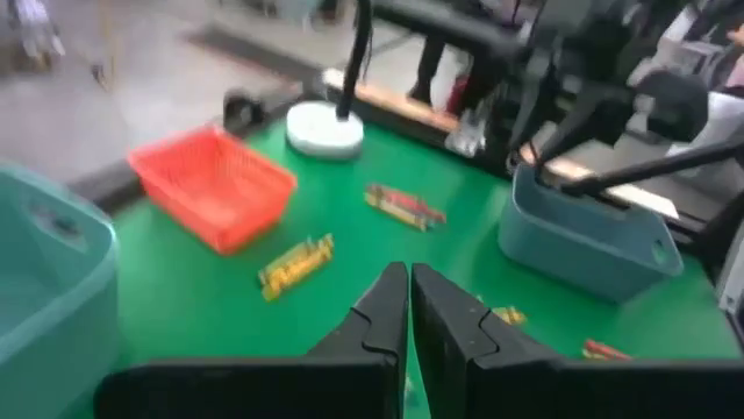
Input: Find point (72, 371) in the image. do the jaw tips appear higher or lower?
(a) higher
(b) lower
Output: (a) higher
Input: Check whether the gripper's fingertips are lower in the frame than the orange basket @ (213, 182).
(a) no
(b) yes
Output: (b) yes
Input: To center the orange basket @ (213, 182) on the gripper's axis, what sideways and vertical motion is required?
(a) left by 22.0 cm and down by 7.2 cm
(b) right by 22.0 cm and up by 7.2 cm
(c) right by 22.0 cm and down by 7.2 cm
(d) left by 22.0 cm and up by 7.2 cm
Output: (a) left by 22.0 cm and down by 7.2 cm
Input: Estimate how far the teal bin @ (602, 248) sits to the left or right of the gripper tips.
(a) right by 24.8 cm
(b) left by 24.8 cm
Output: (a) right by 24.8 cm
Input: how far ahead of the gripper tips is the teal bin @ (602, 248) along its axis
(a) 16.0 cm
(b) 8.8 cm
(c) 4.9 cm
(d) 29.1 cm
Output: (d) 29.1 cm
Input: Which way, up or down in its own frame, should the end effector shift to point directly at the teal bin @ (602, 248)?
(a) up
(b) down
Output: (b) down
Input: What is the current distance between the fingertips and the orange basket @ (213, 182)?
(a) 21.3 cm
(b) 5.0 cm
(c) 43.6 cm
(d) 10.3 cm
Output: (c) 43.6 cm
